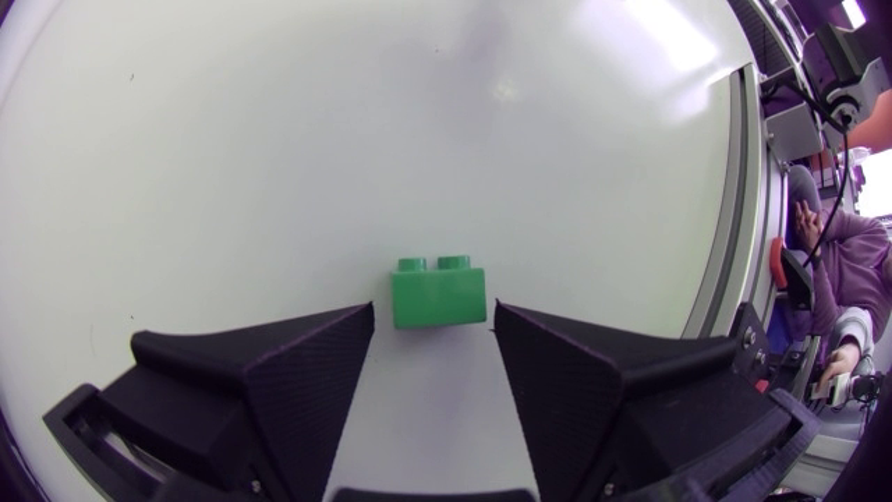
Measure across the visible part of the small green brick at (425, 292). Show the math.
Physical span ≈ 3.1 cm
Opposite edges: (392, 294), (484, 289)
Apparent span = √((484 - 392)² + (294 - 289)²) = 92 px
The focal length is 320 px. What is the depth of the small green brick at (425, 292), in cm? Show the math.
Depth = focal length × physical span / apparent span = 320 × 3.1 / 92 = 10.8 cm
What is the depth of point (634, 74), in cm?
16.6
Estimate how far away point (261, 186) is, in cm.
12.8
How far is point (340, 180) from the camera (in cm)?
13.3
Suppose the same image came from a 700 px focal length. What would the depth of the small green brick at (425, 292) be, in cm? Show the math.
Depth = focal length × physical span / apparent span = 700 × 3.1 / 92 = 23.6 cm
